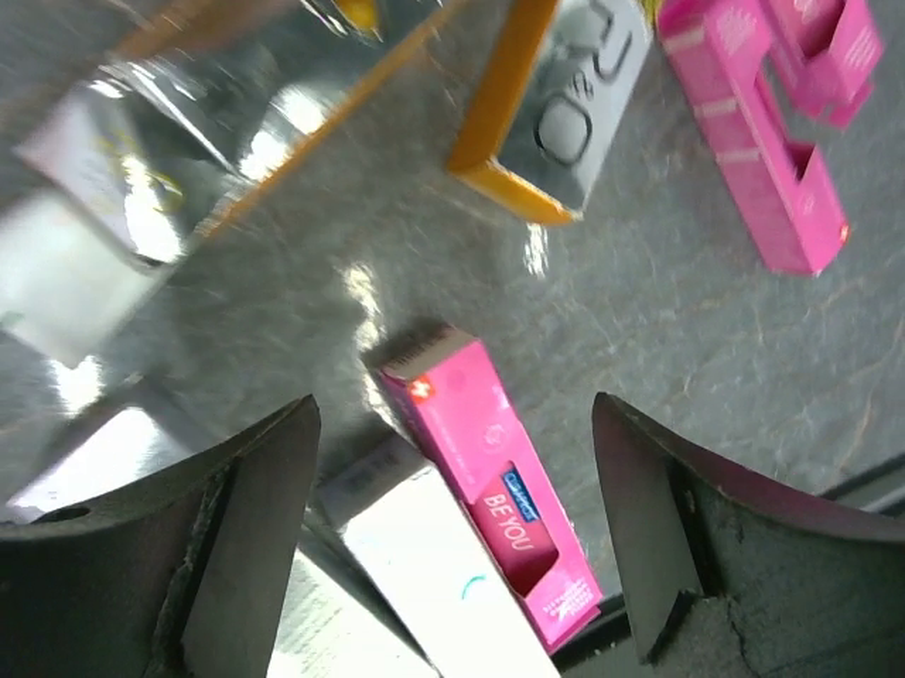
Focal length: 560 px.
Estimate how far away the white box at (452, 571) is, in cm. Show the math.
Physical size ≈ 4.3 cm
Opposite edges: (395, 608), (486, 550)
Size in pixels = √((486 - 395)² + (608 - 550)²) = 108 px
Depth = focal length · physical size / size in pixels = 560 · 4.3 / 108 = 22.3 cm
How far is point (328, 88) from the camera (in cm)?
17.5
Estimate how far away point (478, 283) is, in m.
0.254
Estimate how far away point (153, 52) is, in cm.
15.2
